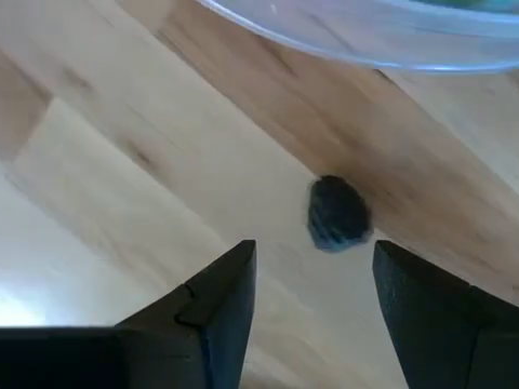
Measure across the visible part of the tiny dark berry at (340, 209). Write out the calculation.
True size ≈ 2.6 cm
Endpoints: (340, 177), (340, 251)
Apparent size = 251 − 177 = 74 px
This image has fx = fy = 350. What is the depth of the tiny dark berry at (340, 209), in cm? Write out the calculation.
Depth = focal length × true size / apparent size = 350 × 2.6 / 74 = 12.3 cm
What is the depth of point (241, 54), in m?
0.135
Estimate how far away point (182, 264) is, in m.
0.151
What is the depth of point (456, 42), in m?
0.126
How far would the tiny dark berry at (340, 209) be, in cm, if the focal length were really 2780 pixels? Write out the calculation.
Depth = focal length × true size / apparent size = 2780 × 2.6 / 74 = 97.7 cm
